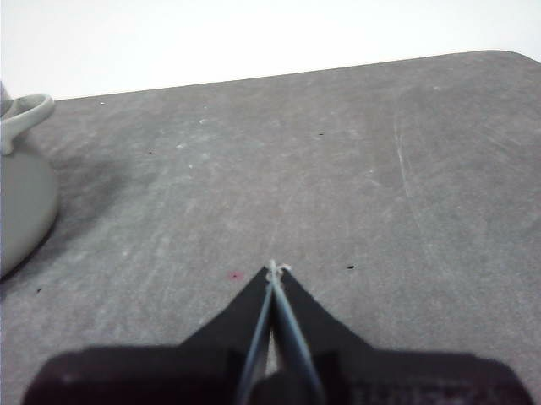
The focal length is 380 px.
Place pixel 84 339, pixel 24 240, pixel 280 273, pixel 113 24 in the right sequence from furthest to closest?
pixel 113 24 → pixel 24 240 → pixel 84 339 → pixel 280 273

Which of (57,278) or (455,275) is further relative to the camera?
(57,278)

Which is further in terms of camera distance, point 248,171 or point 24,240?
point 248,171

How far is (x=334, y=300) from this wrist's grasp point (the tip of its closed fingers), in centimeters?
14.2

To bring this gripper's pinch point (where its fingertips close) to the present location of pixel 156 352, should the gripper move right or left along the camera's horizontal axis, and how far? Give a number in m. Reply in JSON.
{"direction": "left", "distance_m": 0.018}

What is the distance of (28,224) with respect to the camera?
0.315 metres

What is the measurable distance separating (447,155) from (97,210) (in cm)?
37.0

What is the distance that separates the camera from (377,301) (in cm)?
25.9

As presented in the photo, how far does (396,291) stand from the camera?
26.5 cm

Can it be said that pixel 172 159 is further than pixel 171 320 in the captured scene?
Yes

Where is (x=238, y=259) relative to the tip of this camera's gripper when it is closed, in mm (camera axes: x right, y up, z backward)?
(-31, -22, -176)

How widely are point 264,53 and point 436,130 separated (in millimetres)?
371

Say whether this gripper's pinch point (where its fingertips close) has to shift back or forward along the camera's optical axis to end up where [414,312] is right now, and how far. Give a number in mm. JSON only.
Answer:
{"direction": "forward", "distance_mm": 115}

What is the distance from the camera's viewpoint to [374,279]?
27.6 cm

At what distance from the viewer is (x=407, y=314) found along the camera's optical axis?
248 mm

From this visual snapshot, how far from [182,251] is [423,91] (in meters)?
0.434

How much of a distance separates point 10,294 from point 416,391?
1.134 feet

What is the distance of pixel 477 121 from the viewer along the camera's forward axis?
465 millimetres

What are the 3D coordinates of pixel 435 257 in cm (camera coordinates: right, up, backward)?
(11.9, -4.2, -28.6)

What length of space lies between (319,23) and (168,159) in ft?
1.257

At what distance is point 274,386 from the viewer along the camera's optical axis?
10.5cm

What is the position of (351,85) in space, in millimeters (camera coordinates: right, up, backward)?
(121, 190, -626)

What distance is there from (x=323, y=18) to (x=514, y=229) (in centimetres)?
50.7

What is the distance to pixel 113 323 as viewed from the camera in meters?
0.270

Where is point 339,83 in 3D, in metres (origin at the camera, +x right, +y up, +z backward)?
(0.105, 0.200, -0.645)

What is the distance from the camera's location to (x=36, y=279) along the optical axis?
0.316m

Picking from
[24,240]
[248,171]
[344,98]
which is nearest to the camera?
[24,240]
